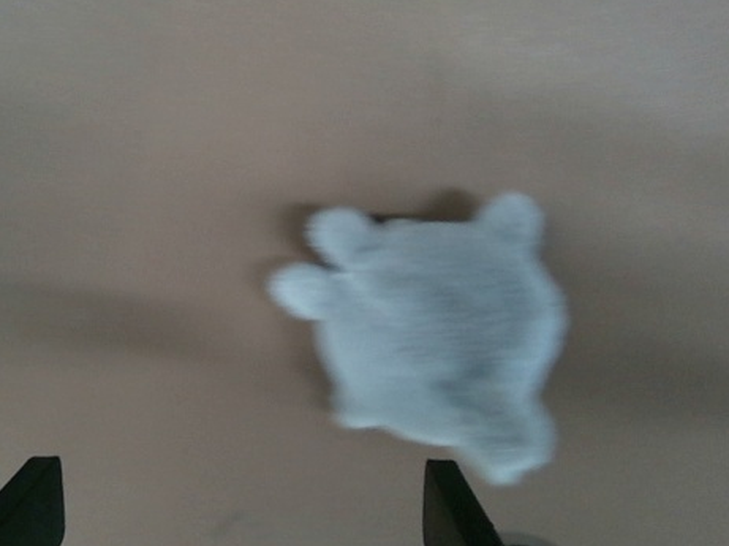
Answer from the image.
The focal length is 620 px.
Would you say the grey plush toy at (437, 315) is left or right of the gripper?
Looks like right.

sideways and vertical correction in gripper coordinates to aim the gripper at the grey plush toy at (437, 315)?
Shift 3.1 inches to the right and 1.2 inches up.

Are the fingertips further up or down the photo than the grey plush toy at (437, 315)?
The fingertips are further down in the photo.

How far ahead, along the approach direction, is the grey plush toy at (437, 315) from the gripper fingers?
About 4.2 inches along the axis.

